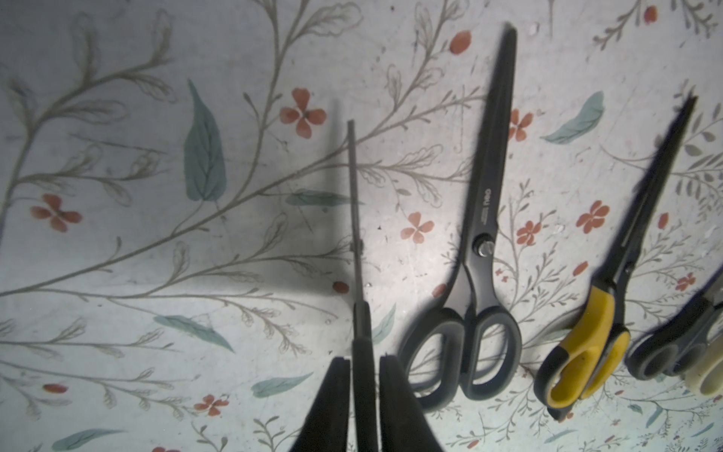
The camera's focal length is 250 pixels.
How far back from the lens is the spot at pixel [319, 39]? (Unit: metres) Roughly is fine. Approximately 0.08 metres
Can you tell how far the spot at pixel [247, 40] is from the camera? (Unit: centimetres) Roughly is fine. Approximately 7 centimetres
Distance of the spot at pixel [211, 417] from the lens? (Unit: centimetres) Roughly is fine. Approximately 13 centimetres
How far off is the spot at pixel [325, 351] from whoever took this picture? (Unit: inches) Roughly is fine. Approximately 5 inches
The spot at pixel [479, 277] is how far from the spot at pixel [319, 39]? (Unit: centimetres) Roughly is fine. Approximately 11 centimetres
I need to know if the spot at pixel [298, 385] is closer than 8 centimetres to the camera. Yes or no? No
